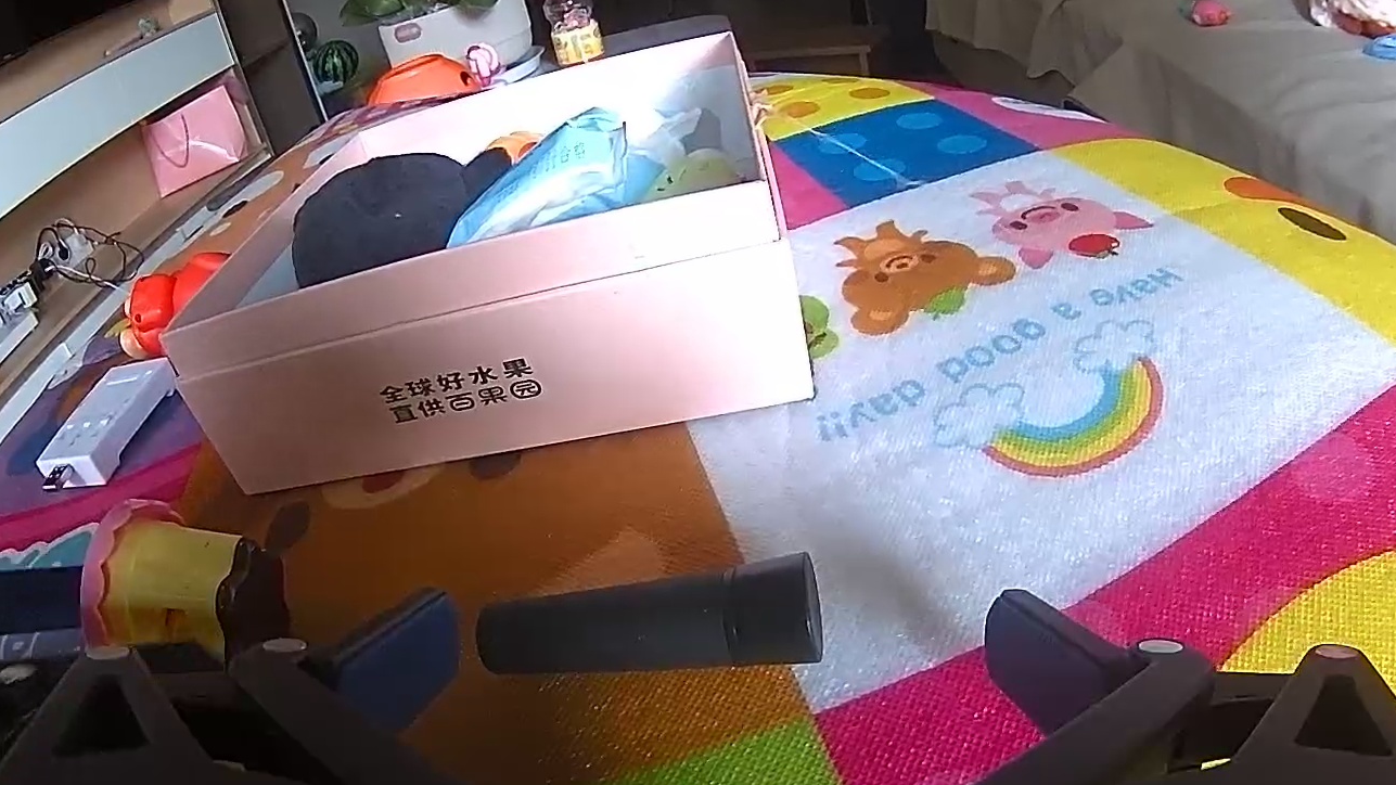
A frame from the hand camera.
Farther one, the grey sofa @ (1304,106) or the open pink box @ (494,362)?
A) the grey sofa
B) the open pink box
A
I'm trying to figure out if the flower pot @ (448,5) or the black cylinder @ (650,623) is closer to the camera. Which?
A) the flower pot
B) the black cylinder
B
Looking at the black cylinder @ (650,623), how wide is it?
0.8 inches
